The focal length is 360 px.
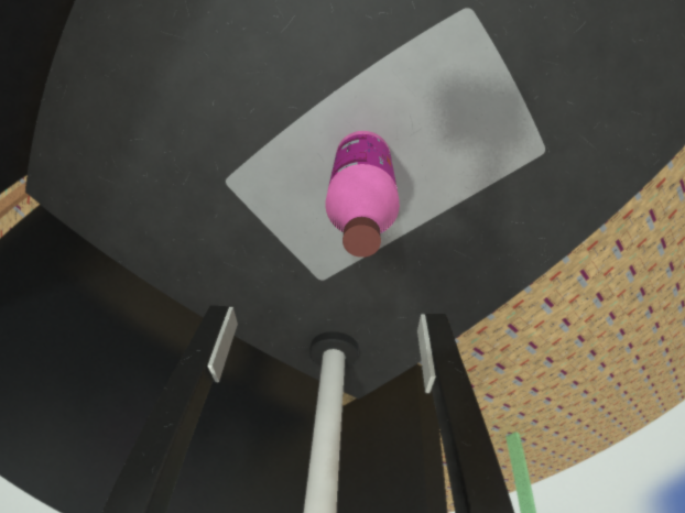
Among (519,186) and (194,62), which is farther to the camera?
(519,186)

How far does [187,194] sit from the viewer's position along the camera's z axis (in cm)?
47.8

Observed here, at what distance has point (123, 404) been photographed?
0.496m

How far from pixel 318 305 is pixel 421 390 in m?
1.461

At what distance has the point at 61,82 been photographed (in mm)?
371

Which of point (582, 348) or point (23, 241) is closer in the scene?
point (23, 241)

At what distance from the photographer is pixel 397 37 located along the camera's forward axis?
0.347m

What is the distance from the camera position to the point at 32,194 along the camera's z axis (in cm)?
48.4

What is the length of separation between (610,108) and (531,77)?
0.133 m

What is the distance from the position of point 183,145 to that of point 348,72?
238 mm

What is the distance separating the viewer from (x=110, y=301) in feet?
1.962

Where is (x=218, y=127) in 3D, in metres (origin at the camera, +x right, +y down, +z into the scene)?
(-0.159, -0.166, 0.420)

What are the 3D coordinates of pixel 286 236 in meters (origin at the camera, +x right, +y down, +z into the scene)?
(-0.080, -0.029, 0.511)

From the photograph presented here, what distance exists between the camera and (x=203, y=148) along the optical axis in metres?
0.437

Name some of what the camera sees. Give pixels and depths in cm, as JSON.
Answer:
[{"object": "bottle", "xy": [362, 192], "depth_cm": 29.6}]

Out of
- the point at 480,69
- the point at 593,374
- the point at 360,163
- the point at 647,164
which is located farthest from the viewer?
the point at 593,374

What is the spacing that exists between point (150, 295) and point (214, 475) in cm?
38.2

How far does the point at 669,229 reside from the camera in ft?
4.358
